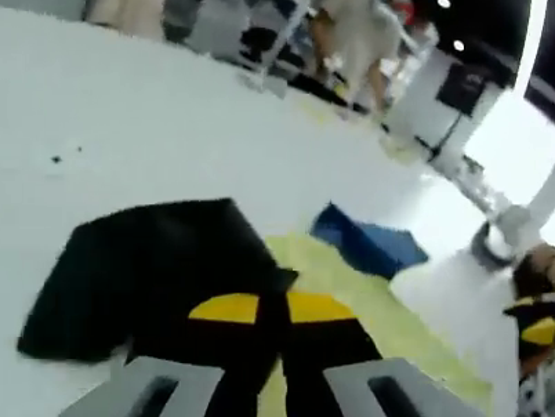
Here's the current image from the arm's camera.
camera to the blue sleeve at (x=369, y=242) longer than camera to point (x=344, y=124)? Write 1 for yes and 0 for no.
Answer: 0
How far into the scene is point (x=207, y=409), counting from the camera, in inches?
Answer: From the lens, point (x=207, y=409) is about 2.1 inches away.
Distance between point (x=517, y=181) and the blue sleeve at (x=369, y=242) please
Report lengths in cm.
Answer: From point (x=517, y=181) to the blue sleeve at (x=369, y=242) it is 515.0 centimeters.
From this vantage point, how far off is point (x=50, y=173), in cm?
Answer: The z-distance from the camera to point (x=50, y=173) is 21.0 centimeters.
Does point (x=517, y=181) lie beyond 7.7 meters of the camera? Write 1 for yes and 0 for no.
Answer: 0
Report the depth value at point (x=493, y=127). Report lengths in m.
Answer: Point (x=493, y=127) has a depth from the camera of 4.062 meters.
